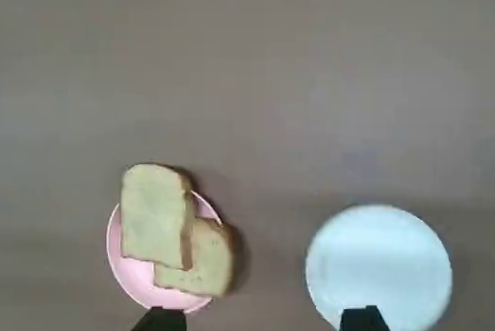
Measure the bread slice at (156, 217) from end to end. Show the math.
Actual size ≈ 13.8 cm
Edge pixels: (154, 262), (160, 165)
Apparent size = sqrt((160 - 154)^2 + (262 - 165)^2) = 97 px
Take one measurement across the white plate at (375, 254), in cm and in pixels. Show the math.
Actual size ≈ 18.7 cm
Edge pixels: (308, 255), (451, 286)
Apparent size = sqrt((451 - 308)^2 + (286 - 255)^2) = 146 px
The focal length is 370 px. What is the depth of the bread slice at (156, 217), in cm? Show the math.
Depth = focal length * actual size / apparent size = 370 * 13.8 / 97 = 52.6 cm
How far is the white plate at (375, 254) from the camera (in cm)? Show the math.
Depth = focal length * actual size / apparent size = 370 * 18.7 / 146 = 47.4 cm
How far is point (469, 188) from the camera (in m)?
0.459
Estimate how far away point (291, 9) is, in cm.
48.4
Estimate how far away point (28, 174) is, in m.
0.608
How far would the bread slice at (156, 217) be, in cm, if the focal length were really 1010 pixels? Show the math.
Depth = focal length * actual size / apparent size = 1010 * 13.8 / 97 = 143.7 cm
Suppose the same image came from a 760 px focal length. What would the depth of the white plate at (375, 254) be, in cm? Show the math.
Depth = focal length * actual size / apparent size = 760 * 18.7 / 146 = 97.3 cm
